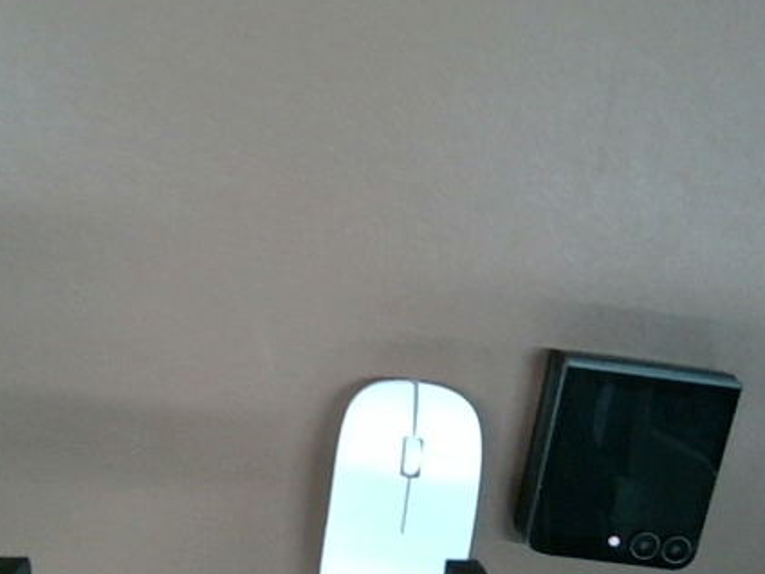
Q: Looking at the phone, how wide is it in cm? Reply in plain English.
A: Side to side, the width of the phone is about 7.5 centimeters.
Q: Quick one: depth of the phone in cm? Reply in plain English.
A: From where the picture was taken, the phone is about 27.6 centimeters away.
Q: How far back from the lens is the mouse in cm? Reply in plain English.
A: The distance between the camera and the mouse comes out to 26.9 centimeters.
